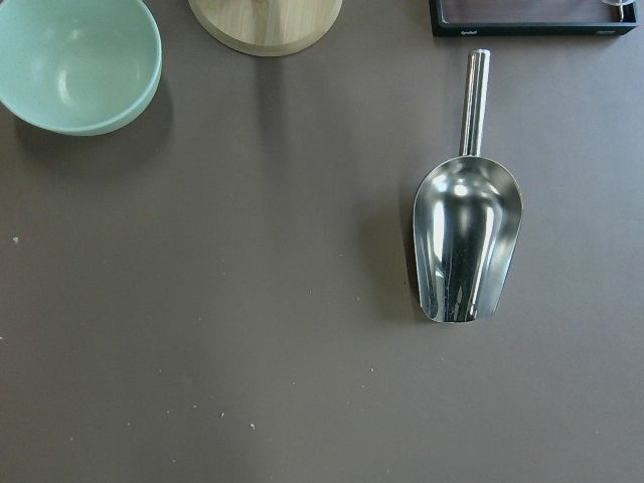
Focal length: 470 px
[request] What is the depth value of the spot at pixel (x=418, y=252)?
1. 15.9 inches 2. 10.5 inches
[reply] 1. 15.9 inches
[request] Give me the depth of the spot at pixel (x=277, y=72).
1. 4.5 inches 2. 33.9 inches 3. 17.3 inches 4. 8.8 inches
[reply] 3. 17.3 inches
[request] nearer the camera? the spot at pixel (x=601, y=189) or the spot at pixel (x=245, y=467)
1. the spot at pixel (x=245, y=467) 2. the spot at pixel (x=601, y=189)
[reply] 1. the spot at pixel (x=245, y=467)
